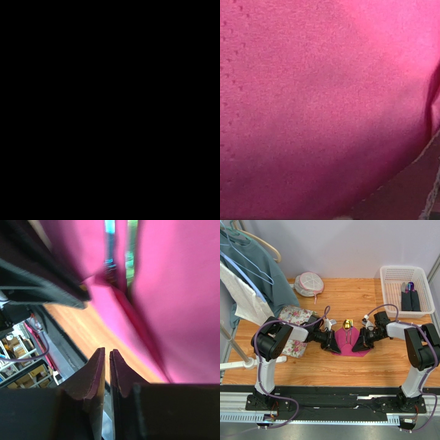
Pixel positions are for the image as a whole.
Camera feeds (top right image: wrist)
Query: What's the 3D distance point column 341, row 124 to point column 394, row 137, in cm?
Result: About 2.2 centimeters
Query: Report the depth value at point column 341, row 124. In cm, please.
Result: About 11.0 centimeters
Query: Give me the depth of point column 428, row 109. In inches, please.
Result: About 5.3 inches
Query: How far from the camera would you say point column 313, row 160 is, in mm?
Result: About 108 millimeters
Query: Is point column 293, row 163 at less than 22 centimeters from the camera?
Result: Yes
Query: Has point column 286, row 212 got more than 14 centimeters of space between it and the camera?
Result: No
